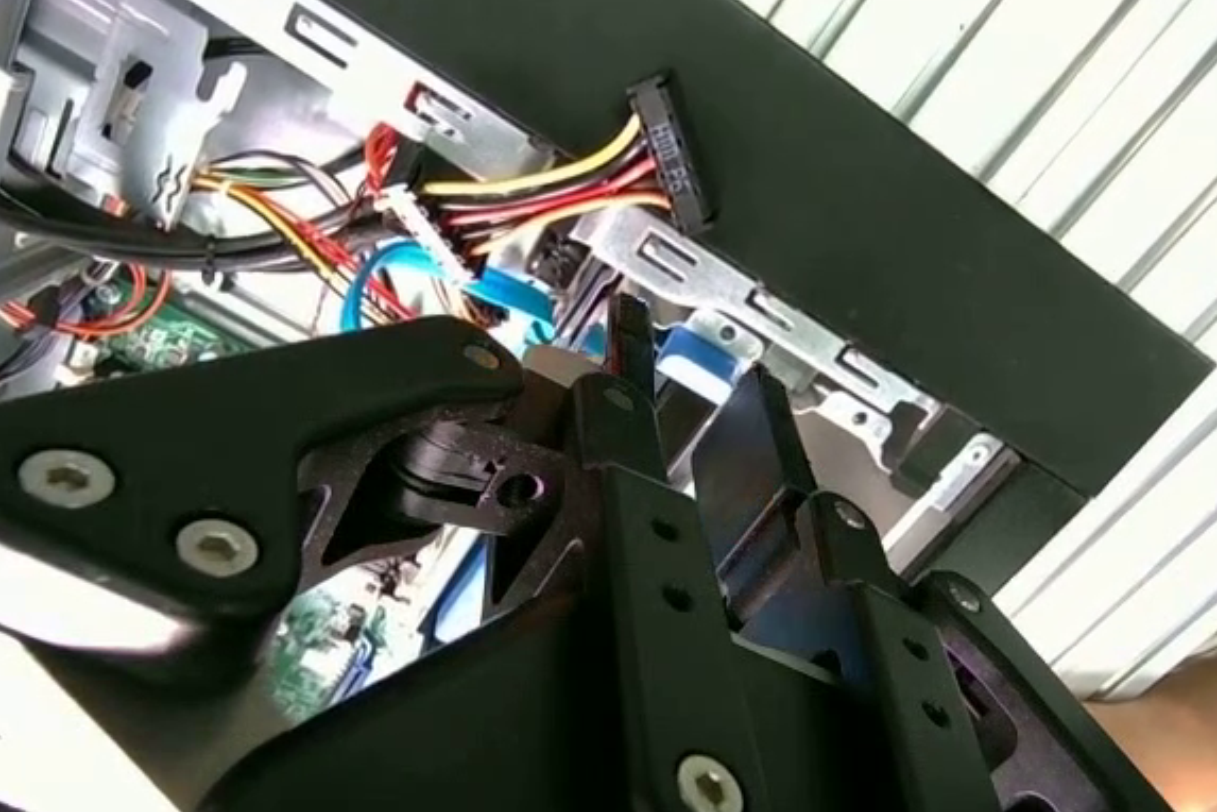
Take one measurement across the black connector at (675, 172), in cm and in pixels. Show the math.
Actual size ≈ 2.4 cm
Edges: (648, 78), (694, 235)
Size in pixels = √((694 − 648)² + (235 − 78)²) = 164 px
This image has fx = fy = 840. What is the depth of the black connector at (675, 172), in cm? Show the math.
Depth = focal length × actual size / size in pixels = 840 × 2.4 / 164 = 12.3 cm
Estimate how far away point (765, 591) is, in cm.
12.3
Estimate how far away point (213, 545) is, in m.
0.068
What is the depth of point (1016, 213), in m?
0.149
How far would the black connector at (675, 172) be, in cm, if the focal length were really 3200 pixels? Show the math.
Depth = focal length × actual size / size in pixels = 3200 × 2.4 / 164 = 46.8 cm
